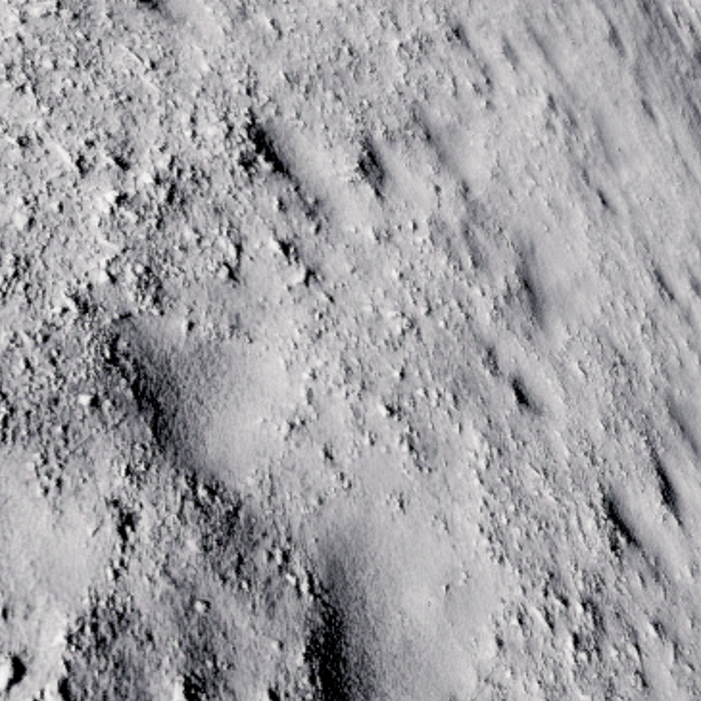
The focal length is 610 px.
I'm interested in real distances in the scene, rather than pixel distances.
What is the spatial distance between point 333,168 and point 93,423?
2898 millimetres

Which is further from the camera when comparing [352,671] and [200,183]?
[200,183]

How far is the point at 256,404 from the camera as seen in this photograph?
3544 millimetres

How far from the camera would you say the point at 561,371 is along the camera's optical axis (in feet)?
18.4

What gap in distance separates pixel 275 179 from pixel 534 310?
278cm

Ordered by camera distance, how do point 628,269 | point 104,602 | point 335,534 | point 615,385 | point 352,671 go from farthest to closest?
point 628,269 > point 615,385 > point 335,534 > point 352,671 > point 104,602

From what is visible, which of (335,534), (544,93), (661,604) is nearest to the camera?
(335,534)

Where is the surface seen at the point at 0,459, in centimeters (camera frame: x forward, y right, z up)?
(266, -148, -47)

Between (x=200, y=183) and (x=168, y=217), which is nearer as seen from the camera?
(x=168, y=217)

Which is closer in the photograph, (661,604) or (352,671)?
(352,671)

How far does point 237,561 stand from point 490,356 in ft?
9.36

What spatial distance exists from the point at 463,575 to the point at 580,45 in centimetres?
947

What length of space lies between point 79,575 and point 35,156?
89.2 inches

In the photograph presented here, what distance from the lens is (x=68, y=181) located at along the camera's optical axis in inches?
139

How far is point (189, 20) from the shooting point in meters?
4.77

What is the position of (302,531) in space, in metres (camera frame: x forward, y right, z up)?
(3.33, -0.26, -1.00)

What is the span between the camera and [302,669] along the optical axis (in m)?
2.95

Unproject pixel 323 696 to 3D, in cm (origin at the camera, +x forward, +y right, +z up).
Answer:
(295, -13, -171)

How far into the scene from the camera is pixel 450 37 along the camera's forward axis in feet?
24.1

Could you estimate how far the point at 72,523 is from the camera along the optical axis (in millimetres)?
2690

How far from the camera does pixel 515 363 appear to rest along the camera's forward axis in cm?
523

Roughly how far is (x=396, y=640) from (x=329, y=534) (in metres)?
0.69

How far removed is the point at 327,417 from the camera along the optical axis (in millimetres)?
3785
